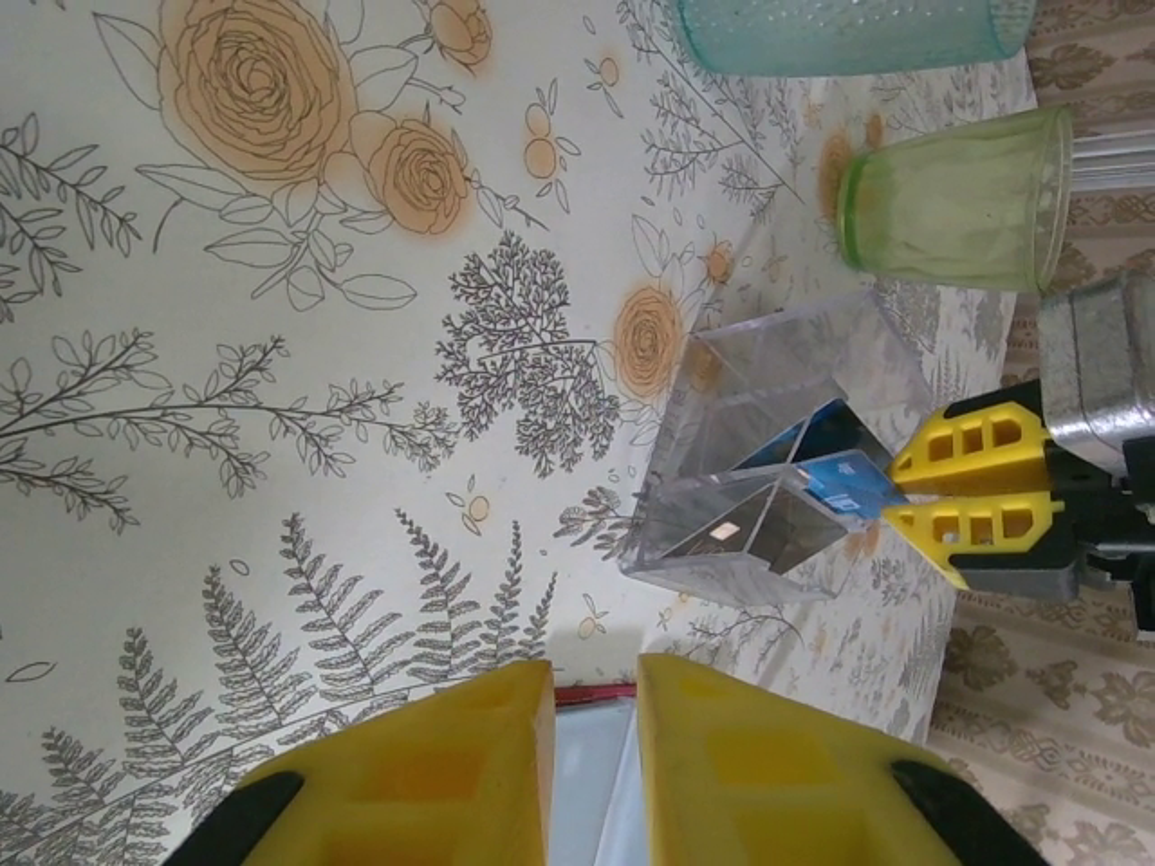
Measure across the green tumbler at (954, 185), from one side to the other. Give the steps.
True size ≈ 7.1 cm
Edges: (954, 128), (954, 284)
Size in the image = 284 - 128 = 156 px
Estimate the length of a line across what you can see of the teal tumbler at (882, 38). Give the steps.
True size ≈ 10.1 cm
Edges: (686, 38), (1025, 38)
Size in the image = 1025 - 686 = 339 px
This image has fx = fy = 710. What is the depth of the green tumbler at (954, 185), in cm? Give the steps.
Depth = focal length × true size / size in the image = 710 × 7.1 / 156 = 32.3 cm
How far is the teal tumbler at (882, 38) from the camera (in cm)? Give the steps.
Depth = focal length × true size / size in the image = 710 × 10.1 / 339 = 21.2 cm
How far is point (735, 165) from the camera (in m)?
0.28
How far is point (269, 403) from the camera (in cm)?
15.3
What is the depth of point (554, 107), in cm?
20.3
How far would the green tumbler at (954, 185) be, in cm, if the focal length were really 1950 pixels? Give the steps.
Depth = focal length × true size / size in the image = 1950 × 7.1 / 156 = 88.8 cm
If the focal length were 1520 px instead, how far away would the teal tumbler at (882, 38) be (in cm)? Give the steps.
Depth = focal length × true size / size in the image = 1520 × 10.1 / 339 = 45.3 cm
